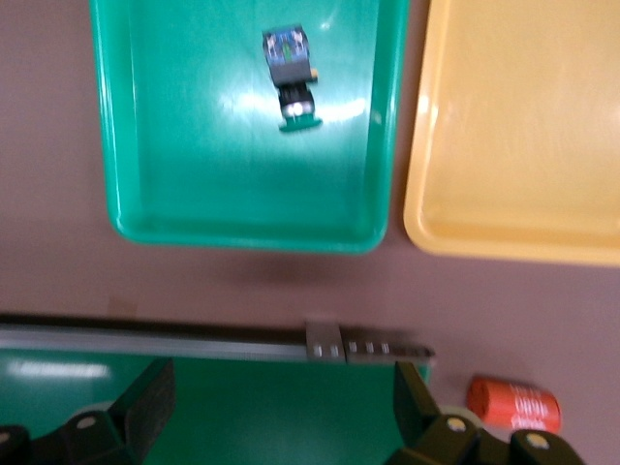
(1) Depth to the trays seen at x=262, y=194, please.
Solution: 35.4 cm.
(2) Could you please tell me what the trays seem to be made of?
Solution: They appear to be made of smooth, shiny plastic.
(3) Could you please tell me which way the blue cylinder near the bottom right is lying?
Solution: The cylinder near the bottom right is actually orange-red rather than blue, and it is lying on its side.
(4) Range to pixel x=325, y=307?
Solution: 38.5 cm.
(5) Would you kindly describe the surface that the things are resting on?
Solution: They are resting on a flat, plain surface with a brownish-mauve colour.
